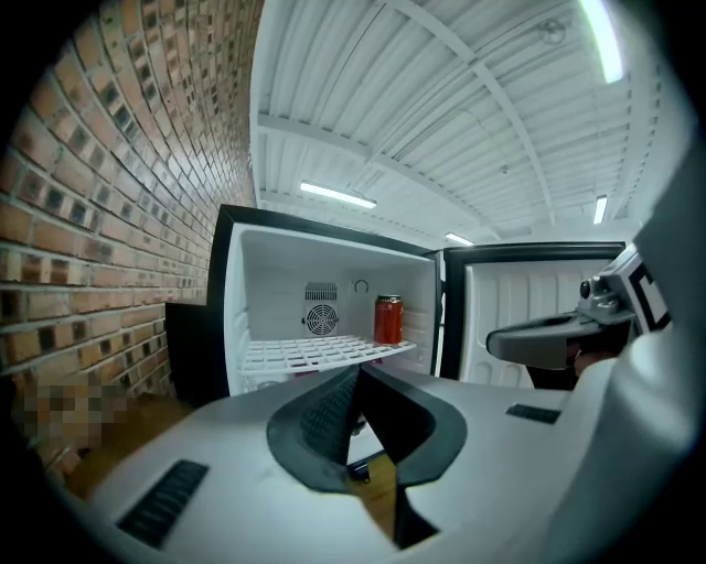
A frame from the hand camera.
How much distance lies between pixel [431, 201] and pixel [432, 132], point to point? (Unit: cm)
139

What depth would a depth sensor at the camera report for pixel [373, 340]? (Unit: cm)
40

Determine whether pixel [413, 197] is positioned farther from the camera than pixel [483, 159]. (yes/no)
yes

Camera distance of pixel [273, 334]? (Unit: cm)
36

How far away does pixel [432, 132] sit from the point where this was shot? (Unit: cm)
132

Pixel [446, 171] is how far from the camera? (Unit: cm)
189

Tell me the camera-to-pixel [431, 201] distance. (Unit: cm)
260

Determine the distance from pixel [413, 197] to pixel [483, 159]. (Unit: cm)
126

